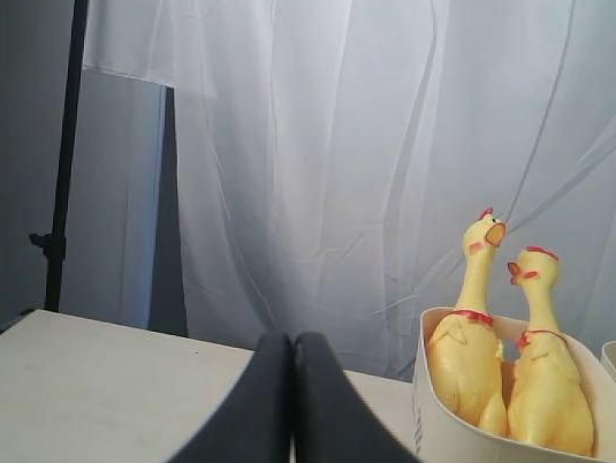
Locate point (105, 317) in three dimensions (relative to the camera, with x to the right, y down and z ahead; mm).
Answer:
(-433, 183, 1206)

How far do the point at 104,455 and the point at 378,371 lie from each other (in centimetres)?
50.6

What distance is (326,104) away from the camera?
2.775ft

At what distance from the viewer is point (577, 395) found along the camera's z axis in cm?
55.9

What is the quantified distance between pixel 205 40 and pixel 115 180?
0.382 metres

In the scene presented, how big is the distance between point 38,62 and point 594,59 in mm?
962

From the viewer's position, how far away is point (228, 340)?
3.576ft

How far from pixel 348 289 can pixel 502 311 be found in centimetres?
23.6

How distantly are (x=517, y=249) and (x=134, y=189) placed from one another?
71.1 centimetres

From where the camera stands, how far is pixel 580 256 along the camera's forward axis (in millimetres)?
839

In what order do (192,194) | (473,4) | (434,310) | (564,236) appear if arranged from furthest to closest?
(192,194) → (564,236) → (473,4) → (434,310)

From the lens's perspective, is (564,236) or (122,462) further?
(564,236)

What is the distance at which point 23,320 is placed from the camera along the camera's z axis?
0.768m

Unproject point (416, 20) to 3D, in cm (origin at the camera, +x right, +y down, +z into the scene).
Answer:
(14.8, -29.0, 78.3)

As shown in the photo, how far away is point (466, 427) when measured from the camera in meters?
0.450

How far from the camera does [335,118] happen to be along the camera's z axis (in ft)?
2.782

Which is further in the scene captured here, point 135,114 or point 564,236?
point 135,114

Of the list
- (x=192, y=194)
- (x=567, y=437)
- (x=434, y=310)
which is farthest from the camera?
(x=192, y=194)

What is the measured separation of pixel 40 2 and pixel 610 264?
106.1 cm

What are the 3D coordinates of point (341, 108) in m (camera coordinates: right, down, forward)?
(0.050, -0.182, 0.841)

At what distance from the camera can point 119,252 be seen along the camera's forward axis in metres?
1.161

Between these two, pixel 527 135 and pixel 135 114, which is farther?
pixel 135 114

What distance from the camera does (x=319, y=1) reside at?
0.804 meters
